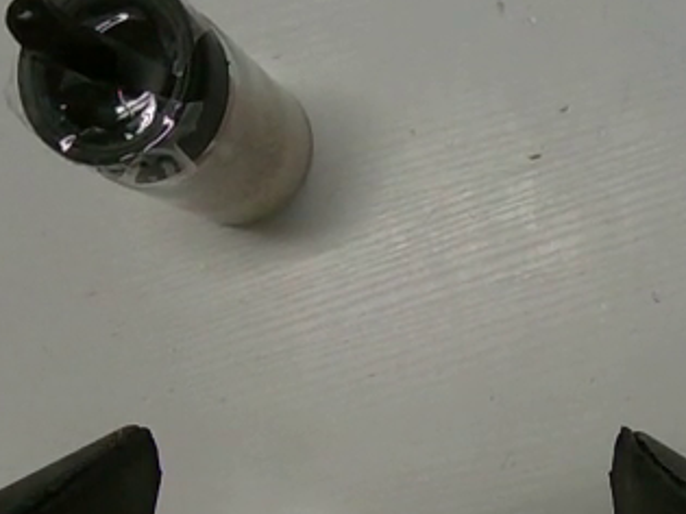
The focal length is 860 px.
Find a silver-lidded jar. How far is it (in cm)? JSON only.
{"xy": [136, 86], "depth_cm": 25.6}
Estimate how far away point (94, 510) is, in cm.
12.0
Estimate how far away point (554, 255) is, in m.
0.342
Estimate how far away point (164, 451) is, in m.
0.371
